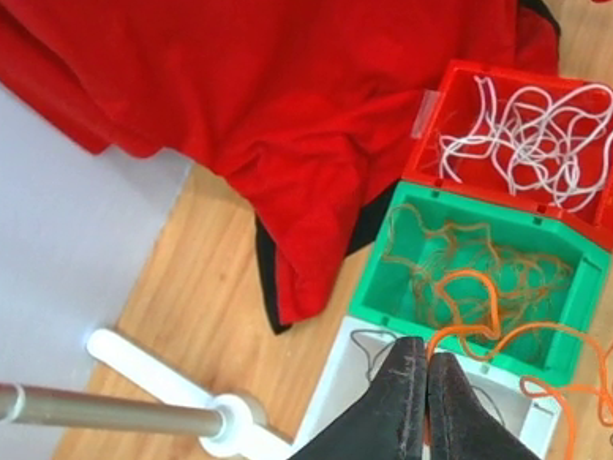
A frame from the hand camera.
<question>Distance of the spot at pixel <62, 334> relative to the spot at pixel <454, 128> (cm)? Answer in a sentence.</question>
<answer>The direct distance between the spot at pixel <454, 128> and the spot at pixel <62, 334> works out to 42.4 cm.</answer>
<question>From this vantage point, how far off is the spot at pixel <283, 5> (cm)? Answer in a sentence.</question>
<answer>Along the camera's viewing axis, the spot at pixel <283, 5> is 56.7 cm out.</answer>
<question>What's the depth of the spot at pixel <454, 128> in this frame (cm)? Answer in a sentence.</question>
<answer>Looking through the camera, the spot at pixel <454, 128> is about 59.6 cm away.</answer>
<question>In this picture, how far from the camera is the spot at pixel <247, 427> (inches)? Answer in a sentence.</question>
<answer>Looking through the camera, the spot at pixel <247, 427> is about 24.2 in away.</answer>
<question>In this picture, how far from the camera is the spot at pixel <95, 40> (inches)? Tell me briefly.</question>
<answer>The depth of the spot at pixel <95, 40> is 22.1 in.</answer>
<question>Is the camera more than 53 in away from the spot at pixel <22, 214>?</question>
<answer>no</answer>
